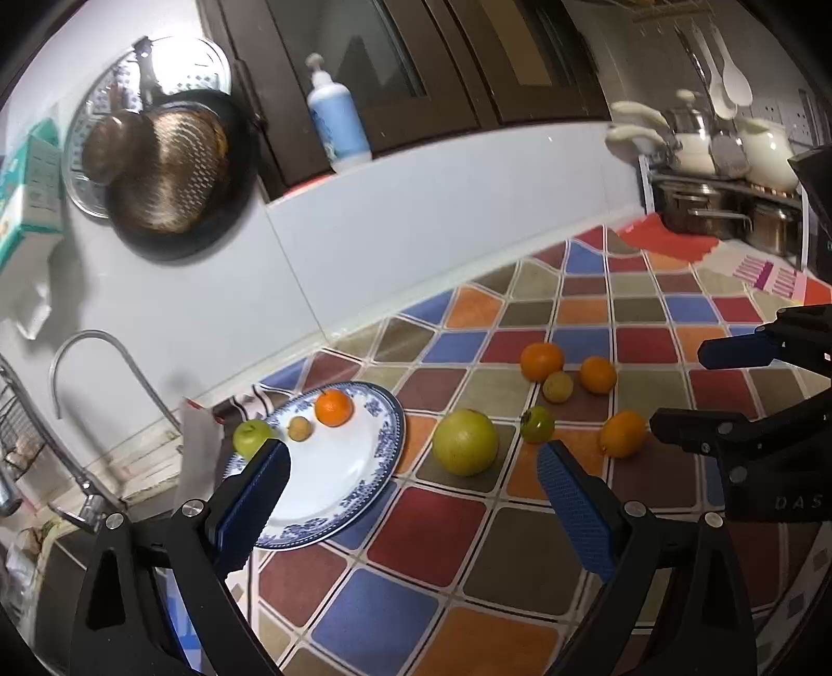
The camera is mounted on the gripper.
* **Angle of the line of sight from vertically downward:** 63°
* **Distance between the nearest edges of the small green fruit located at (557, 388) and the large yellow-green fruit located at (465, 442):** 64 mm
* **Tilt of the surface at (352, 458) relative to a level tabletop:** 6°
